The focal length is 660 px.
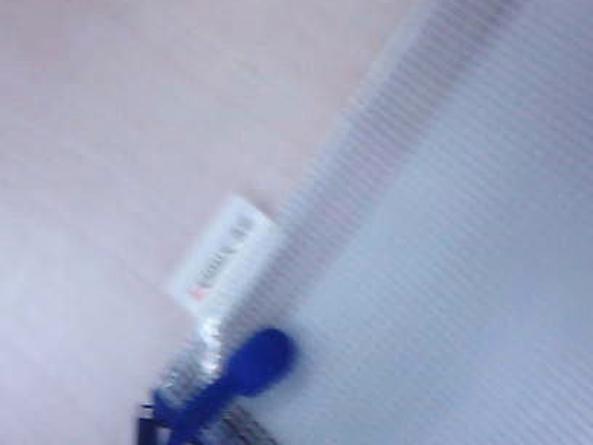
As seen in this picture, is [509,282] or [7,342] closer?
[509,282]

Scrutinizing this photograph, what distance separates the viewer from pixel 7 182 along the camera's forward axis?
25.5cm

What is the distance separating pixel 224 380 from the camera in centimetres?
19.4

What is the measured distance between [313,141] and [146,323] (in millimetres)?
83

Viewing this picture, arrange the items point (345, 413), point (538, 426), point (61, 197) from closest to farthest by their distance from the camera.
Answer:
point (538, 426) → point (345, 413) → point (61, 197)

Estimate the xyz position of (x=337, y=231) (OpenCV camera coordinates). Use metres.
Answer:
(0.012, 0.003, 0.191)

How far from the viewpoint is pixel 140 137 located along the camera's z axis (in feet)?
0.747

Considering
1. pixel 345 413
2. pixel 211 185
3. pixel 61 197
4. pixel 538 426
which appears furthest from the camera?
pixel 61 197

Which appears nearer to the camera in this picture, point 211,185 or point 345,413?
point 345,413

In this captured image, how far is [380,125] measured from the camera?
18.8 cm

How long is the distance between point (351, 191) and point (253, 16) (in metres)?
0.066

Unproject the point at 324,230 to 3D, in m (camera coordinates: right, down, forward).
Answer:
(0.008, 0.002, 0.193)

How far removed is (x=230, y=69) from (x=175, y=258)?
6.4 cm

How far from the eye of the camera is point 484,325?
171 millimetres

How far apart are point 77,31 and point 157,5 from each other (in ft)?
0.119

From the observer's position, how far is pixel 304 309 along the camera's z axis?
0.639 ft

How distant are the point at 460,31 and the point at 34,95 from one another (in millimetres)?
160

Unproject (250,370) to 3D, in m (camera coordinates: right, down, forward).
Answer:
(-0.013, 0.042, 0.189)

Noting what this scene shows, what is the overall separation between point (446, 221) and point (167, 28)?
11.7 cm

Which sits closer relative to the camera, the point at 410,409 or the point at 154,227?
the point at 410,409

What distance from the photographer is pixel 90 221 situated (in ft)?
0.772

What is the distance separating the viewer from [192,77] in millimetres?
219

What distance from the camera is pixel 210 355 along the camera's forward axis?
8.22 inches
